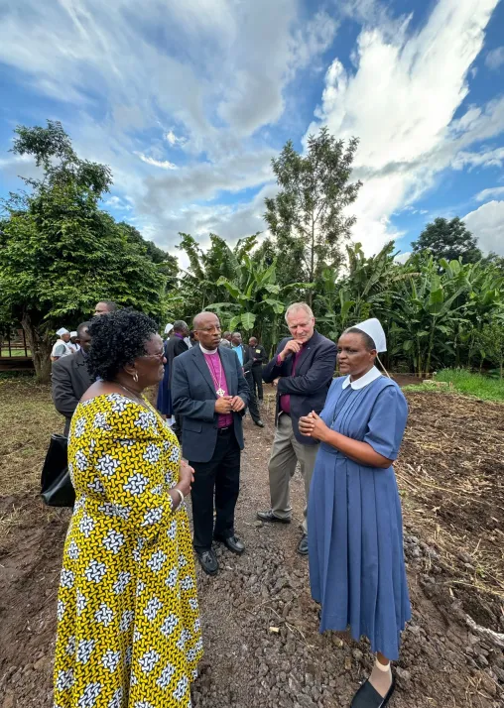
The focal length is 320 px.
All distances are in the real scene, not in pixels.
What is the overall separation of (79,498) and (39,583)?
191cm

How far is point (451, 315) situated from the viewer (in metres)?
12.2

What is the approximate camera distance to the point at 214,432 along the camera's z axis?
2.53 m

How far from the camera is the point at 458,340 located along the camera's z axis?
12.1 m

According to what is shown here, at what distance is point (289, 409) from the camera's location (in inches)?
115

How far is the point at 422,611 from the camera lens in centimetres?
225

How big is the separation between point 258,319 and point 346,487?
912cm

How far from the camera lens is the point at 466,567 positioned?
2682 mm

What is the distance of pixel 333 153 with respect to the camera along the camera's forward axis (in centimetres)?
1404

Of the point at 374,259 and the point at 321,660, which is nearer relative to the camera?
the point at 321,660

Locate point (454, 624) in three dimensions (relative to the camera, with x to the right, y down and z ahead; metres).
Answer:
(1.37, 1.83, 2.16)

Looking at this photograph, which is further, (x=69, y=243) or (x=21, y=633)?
(x=69, y=243)

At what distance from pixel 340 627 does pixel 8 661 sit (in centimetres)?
198

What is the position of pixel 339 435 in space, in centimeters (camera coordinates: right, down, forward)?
(48, 44, 173)

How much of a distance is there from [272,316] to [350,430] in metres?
9.26

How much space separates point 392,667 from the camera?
73.7 inches

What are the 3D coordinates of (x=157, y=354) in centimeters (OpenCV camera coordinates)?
(-41, 0, 139)

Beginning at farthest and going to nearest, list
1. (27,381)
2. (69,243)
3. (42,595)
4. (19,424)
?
(27,381)
(69,243)
(19,424)
(42,595)

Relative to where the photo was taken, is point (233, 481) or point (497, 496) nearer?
point (233, 481)

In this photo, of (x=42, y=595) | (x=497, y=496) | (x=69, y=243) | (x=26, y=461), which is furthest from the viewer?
(x=69, y=243)

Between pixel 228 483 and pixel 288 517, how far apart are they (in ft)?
2.89

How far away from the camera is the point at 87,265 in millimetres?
9117

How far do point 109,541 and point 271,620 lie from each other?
159 centimetres
